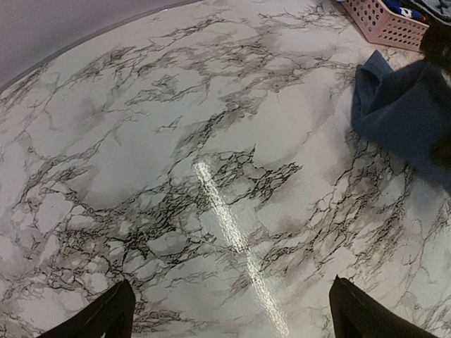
The in-plane displacement between the gripper axis and the pink basket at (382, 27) amounts to 25.8 cm to the right and 19.0 cm up.
Seen from the camera, the pink basket lies at a depth of 29.4 cm.
